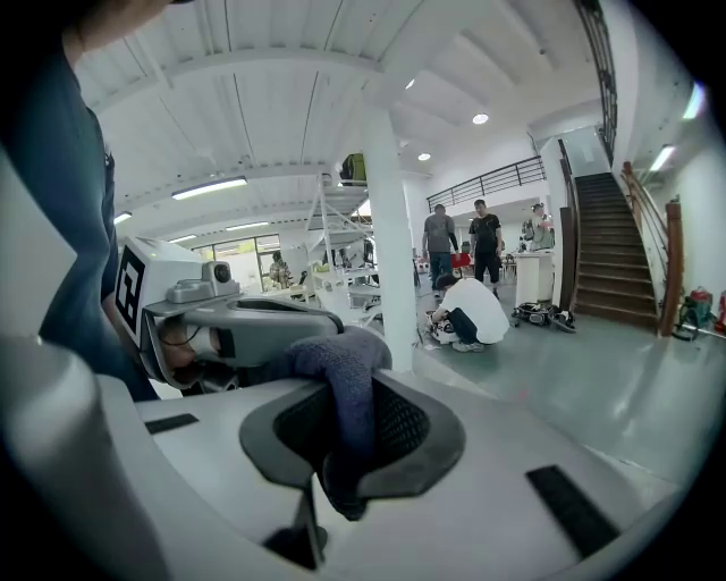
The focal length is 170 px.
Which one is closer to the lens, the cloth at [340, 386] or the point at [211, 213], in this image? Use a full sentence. Comparing the cloth at [340, 386] and the point at [211, 213], the smaller distance from the camera belongs to the cloth at [340, 386].
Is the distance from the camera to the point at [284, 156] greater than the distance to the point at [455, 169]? Nope
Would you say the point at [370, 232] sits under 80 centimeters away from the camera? Nope
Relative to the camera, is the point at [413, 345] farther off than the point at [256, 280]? Nope
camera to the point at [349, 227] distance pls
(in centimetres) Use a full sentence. Along the camera's viewing axis, the point at [349, 227] is 159 centimeters out.
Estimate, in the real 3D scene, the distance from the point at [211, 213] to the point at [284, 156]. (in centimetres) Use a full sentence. The straight-line distance between the point at [211, 213] and the point at [284, 156] is 317 centimeters.
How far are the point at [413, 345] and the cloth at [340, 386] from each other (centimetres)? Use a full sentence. From the point at [413, 345] to the cloth at [340, 386] it is 168 centimeters.
